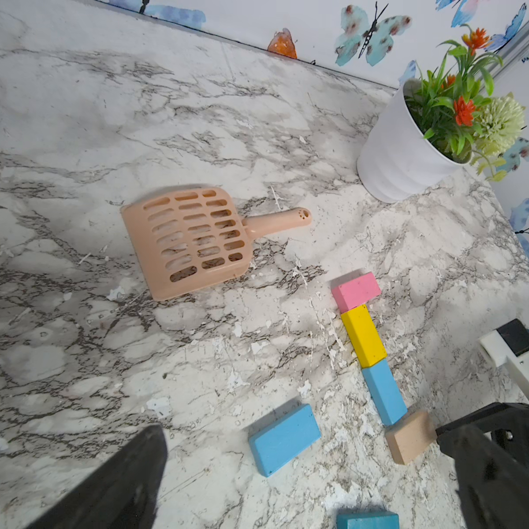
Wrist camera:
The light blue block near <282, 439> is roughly 32 mm across.
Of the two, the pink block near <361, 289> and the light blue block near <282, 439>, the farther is the pink block.
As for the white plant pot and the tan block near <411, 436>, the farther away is the white plant pot.
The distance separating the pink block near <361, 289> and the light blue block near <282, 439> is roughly 175 mm.
